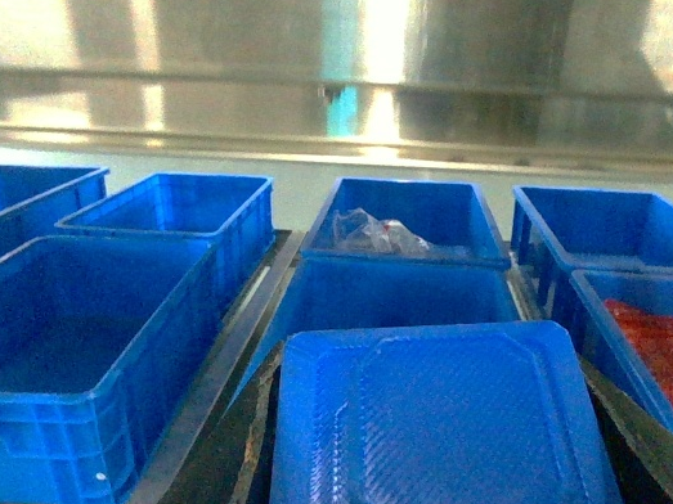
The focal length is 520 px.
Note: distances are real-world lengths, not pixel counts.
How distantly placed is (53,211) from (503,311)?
96.9cm

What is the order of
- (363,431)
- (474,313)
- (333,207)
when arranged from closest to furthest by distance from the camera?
1. (363,431)
2. (474,313)
3. (333,207)

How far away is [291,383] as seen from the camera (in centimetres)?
7.9

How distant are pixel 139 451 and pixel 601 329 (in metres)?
0.596

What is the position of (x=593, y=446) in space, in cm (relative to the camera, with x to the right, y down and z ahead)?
(4.4, 3.3, 8.5)

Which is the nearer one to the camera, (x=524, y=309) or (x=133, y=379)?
(x=133, y=379)

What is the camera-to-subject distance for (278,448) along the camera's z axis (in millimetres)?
76

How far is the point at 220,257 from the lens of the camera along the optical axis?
0.968m

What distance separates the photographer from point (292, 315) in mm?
729

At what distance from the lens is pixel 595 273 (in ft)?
2.602

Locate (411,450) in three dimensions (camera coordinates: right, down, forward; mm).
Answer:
(10, 26, 69)

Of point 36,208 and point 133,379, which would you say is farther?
point 36,208

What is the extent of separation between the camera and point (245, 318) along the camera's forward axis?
0.972 metres

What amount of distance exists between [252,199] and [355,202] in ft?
0.902

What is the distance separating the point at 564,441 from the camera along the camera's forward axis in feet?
0.228

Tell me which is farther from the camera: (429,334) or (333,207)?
(333,207)

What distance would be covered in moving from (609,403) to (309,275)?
77.2 centimetres

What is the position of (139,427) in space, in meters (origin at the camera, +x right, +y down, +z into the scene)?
(-0.231, 0.207, 0.626)

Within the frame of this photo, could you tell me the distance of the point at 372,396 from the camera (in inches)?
2.92

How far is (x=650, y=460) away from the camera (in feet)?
0.209

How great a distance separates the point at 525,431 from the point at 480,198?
1.081 metres

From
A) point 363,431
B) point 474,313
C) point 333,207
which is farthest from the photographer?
point 333,207
